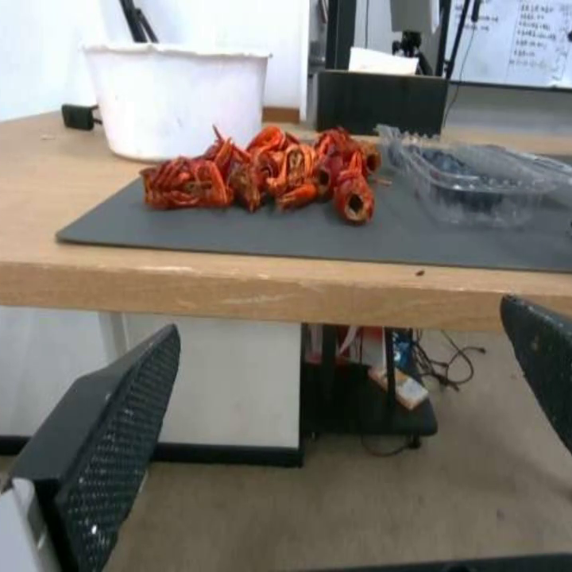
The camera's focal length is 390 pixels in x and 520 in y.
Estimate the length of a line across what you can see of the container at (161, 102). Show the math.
True span: about 18.7 cm
Opposite edges: (97, 102), (262, 102)
Apparent span = 262 - 97 = 165 px
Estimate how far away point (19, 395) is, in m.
1.14
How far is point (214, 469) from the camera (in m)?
1.17
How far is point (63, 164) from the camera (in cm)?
41.7
